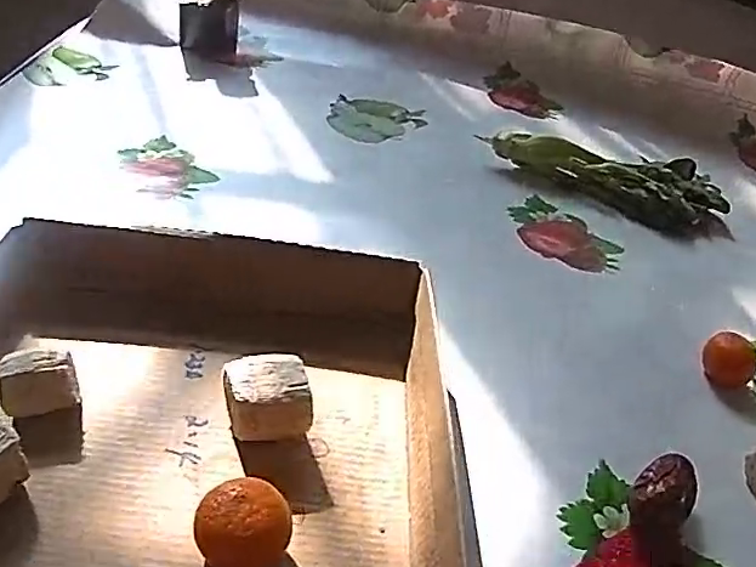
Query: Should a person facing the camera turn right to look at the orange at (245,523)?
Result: yes
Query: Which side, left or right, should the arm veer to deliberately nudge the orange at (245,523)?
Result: left
